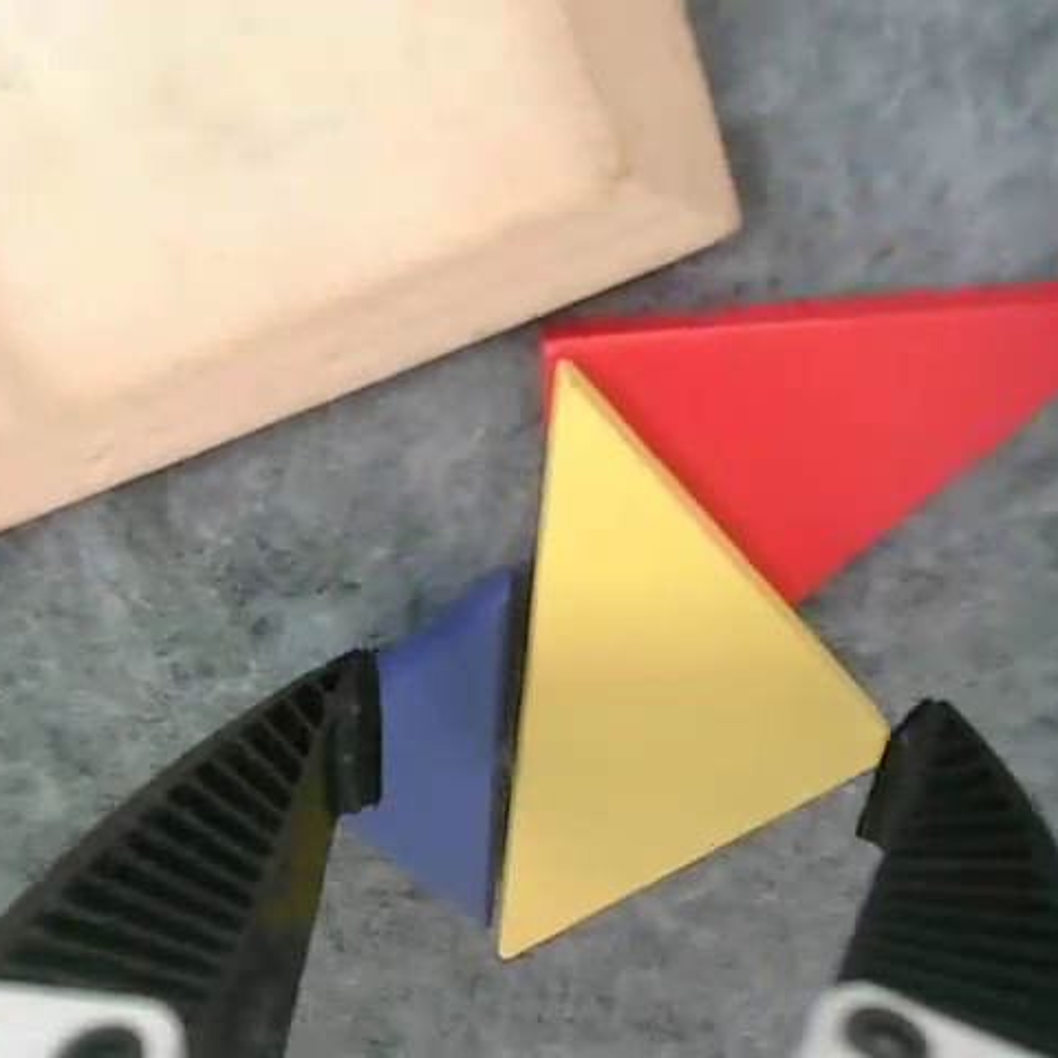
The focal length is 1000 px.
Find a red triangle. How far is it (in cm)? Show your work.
Location: (829, 422)
Edge pixels: (837, 299), (863, 547)
Apparent span = √((863 - 837)² + (547 - 299)²) = 249 px
True span ≈ 3.4 cm
Depth = focal length × true span / apparent span = 1000 × 3.4 / 249 = 13.7 cm
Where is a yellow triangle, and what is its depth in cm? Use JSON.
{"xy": [653, 640], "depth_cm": 13.5}
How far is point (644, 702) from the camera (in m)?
0.140
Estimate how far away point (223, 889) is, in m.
0.090
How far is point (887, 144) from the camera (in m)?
0.119
